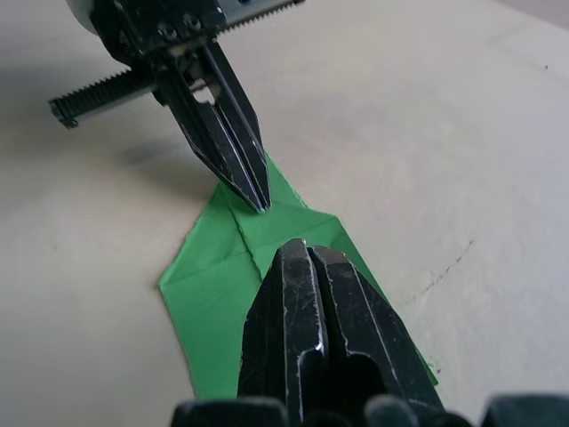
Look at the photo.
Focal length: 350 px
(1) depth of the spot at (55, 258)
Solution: 5.9 in or so.
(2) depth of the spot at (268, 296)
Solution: 2.7 in or so.
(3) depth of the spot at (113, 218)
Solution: 6.4 in or so.
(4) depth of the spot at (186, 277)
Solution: 5.7 in or so.
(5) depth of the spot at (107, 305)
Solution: 5.4 in or so.
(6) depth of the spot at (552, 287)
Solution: 5.3 in or so.
